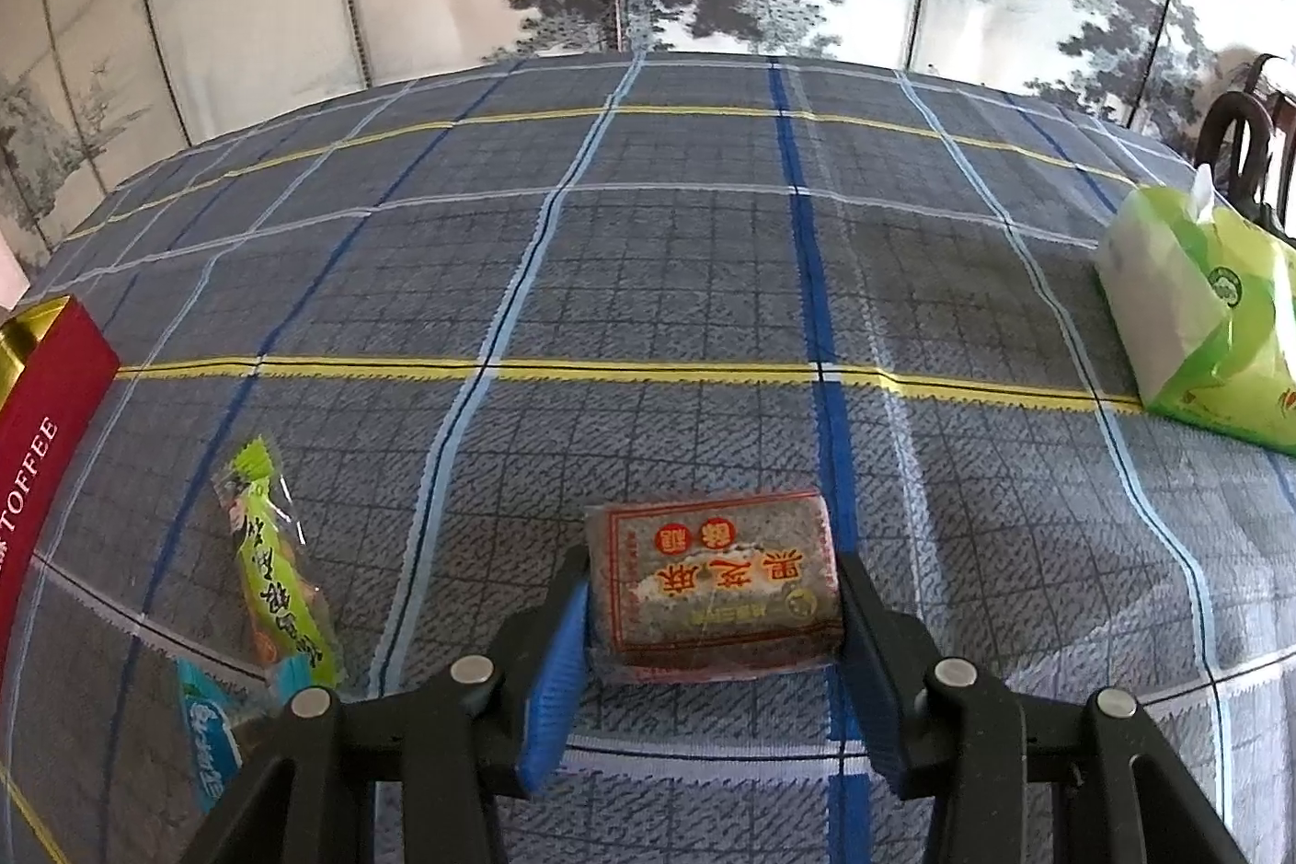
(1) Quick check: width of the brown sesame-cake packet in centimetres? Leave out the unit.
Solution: 4.7
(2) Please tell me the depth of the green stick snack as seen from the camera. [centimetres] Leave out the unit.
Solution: 10.7
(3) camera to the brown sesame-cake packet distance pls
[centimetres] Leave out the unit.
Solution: 10.4
